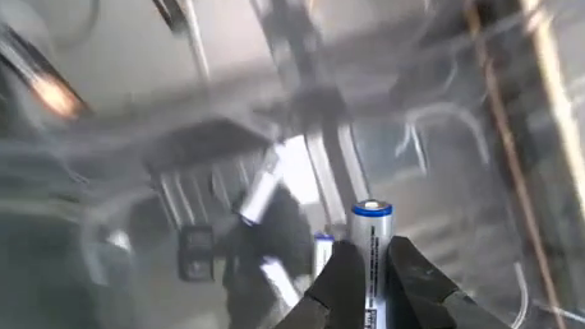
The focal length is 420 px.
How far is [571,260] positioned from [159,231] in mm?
240

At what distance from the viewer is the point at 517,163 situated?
0.24m

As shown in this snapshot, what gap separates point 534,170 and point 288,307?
0.17m

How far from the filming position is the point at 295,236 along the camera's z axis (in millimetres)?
225

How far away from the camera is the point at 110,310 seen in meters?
0.21

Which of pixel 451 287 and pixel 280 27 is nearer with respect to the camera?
pixel 451 287

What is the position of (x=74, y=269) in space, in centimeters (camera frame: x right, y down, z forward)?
(-11.2, 5.4, 21.7)

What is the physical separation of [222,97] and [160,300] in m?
0.11

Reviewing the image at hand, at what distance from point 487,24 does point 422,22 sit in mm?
40

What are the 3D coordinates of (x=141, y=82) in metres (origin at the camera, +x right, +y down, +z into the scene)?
(-0.080, -0.043, 0.228)

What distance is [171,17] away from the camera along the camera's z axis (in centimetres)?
23.3

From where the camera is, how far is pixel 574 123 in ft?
0.79

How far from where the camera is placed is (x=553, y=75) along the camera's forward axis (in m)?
0.24

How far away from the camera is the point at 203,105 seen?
230mm

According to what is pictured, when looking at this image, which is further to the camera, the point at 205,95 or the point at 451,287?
the point at 205,95

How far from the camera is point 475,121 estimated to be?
24.0 cm
